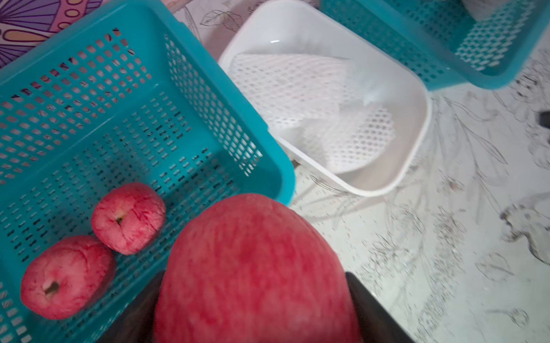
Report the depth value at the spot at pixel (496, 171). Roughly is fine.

36 cm

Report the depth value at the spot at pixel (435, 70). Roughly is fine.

28 cm

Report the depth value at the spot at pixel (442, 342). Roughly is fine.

31 cm

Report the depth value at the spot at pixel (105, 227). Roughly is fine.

22 cm

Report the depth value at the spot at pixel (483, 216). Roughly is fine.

35 cm

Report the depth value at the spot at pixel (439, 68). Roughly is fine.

28 cm

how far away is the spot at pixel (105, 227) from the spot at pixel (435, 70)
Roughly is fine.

40 cm

